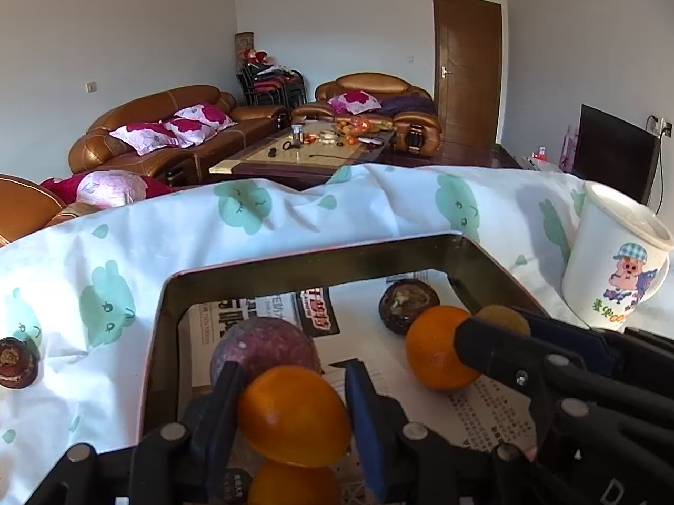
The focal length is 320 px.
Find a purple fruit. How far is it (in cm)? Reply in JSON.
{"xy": [261, 344], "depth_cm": 13.3}
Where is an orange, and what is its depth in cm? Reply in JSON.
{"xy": [290, 415], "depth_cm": 9.2}
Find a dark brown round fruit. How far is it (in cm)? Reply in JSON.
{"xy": [404, 299], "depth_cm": 18.1}
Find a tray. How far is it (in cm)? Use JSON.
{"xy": [480, 282], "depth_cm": 18.9}
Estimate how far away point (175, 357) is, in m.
0.175
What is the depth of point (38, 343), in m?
0.191
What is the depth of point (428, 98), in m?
2.899
